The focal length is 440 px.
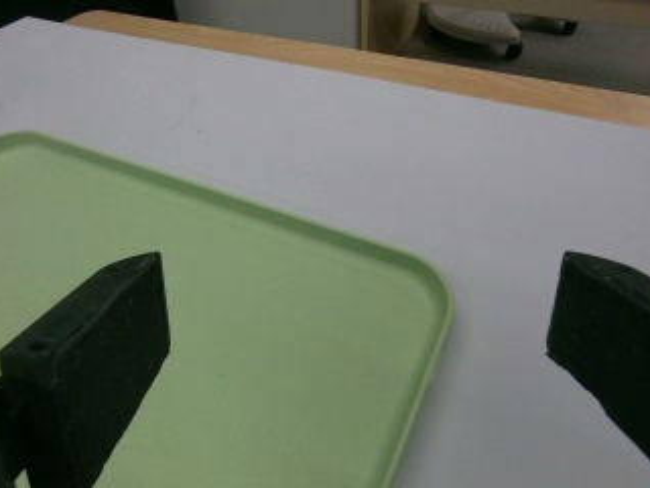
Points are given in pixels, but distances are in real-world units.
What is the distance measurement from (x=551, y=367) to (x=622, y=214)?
12.6cm

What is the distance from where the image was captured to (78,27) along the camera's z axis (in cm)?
53.3

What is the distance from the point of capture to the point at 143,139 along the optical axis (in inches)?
13.99

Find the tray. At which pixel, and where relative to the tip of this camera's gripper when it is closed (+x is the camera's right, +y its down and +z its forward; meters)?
(244, 306), offset (-0.050, 0.027, 0.124)

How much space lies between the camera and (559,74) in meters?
1.520

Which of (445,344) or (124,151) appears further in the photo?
(124,151)

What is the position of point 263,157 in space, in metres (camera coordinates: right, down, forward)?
(-0.046, -0.065, 0.330)

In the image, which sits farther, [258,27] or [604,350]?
[258,27]

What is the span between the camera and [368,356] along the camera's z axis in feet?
0.698

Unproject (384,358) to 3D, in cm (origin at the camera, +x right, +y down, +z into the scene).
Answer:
(2.9, 5.5, 21.2)

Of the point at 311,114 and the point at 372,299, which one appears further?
the point at 311,114

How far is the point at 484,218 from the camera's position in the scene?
0.904ft

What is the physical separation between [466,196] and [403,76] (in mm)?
207

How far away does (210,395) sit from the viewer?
0.203m

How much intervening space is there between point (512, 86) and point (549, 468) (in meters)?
0.354

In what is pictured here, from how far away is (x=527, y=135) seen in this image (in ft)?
1.095

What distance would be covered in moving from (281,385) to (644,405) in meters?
0.154

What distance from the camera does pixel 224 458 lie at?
0.605 feet
